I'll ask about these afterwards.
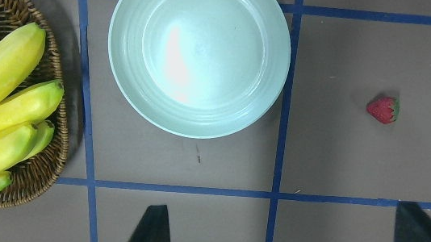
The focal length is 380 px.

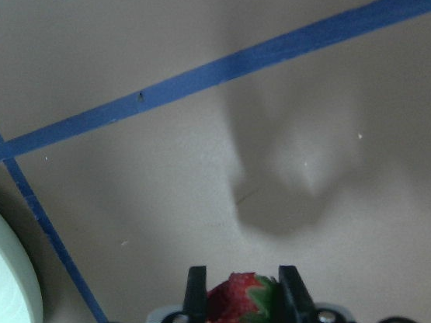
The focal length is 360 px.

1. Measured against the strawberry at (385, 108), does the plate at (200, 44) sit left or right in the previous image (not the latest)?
left
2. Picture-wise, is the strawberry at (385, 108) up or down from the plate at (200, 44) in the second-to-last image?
down
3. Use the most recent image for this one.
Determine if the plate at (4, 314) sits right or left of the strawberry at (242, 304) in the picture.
left
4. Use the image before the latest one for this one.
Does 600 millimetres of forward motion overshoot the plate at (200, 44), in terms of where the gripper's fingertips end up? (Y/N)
Y
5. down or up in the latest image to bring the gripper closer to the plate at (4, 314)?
down
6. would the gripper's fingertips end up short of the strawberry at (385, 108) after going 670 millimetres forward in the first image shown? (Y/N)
N
